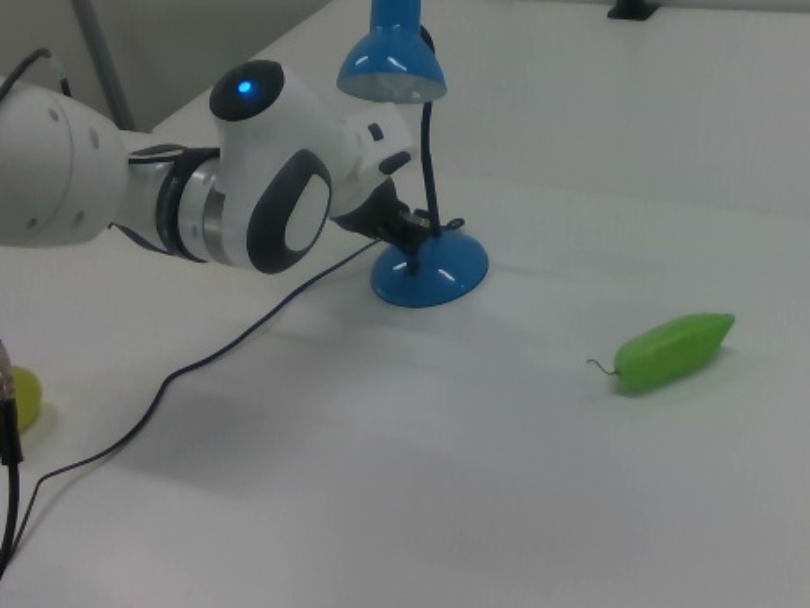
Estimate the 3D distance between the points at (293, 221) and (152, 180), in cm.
13.4
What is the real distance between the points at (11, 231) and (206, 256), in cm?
25.9
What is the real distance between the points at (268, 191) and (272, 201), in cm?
1.0
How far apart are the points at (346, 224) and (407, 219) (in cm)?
6.9
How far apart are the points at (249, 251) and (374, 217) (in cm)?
19.3
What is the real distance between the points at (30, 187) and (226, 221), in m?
0.242
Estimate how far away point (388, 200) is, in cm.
108.2
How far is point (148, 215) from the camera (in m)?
0.938
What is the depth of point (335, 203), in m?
1.022
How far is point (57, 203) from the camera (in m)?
0.695
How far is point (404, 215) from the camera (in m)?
1.114
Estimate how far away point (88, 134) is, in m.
0.710
